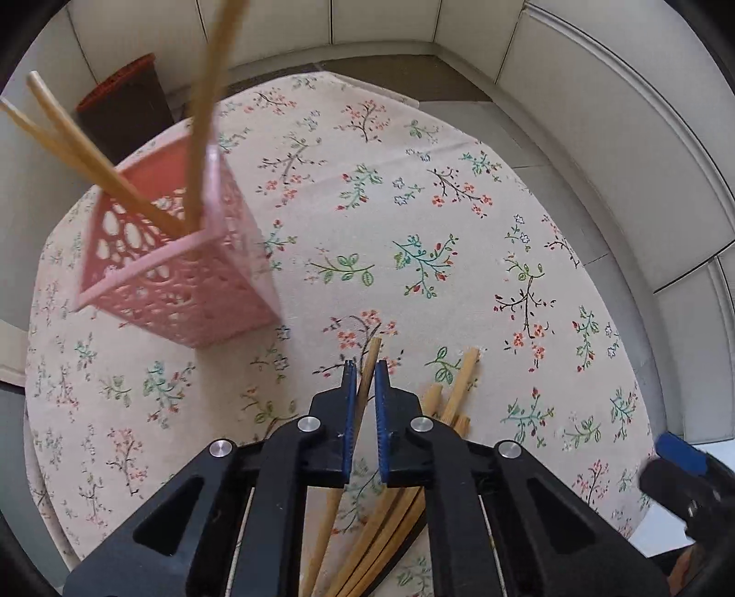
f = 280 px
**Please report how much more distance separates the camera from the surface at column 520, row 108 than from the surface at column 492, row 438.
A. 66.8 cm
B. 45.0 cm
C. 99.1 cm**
B. 45.0 cm

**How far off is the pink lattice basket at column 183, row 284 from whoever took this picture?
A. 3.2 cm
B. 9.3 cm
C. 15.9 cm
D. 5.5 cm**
B. 9.3 cm

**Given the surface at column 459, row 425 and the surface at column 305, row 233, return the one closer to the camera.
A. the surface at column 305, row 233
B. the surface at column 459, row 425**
B. the surface at column 459, row 425

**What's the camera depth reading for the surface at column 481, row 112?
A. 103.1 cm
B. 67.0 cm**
B. 67.0 cm

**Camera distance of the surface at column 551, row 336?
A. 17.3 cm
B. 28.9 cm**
A. 17.3 cm

